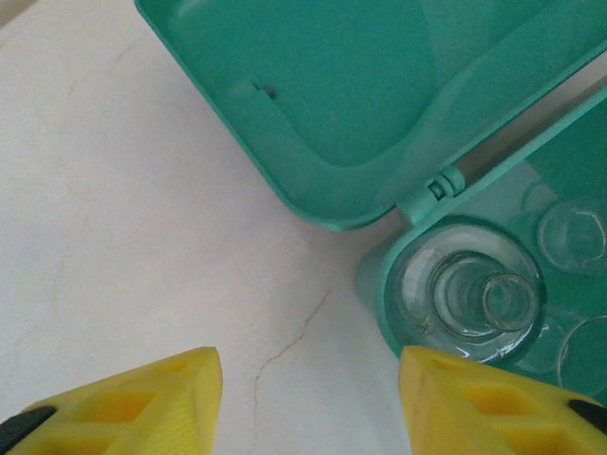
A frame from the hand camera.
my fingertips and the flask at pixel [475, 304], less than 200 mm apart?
yes
